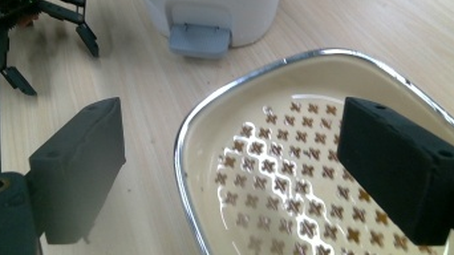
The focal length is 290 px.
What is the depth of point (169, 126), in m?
0.302
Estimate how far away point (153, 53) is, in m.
0.358
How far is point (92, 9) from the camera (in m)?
0.411
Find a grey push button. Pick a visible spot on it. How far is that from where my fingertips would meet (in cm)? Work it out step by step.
Where the fingertips would meet: at (227, 111), depth: about 11.2 cm
Grey push button: at (201, 41), depth: about 32.3 cm
Forward = object depth - fingertip depth = 32.3 - 11.2 = 21.1 cm
Right of the fingertips: about -1.3 cm
Down from the fingertips: about -6.6 cm
Distance = sqrt(forward^2 + right^2 + down^2) = sqrt(21.1^2 + (-1.3)^2 + (-6.6)^2) = 22.1 cm
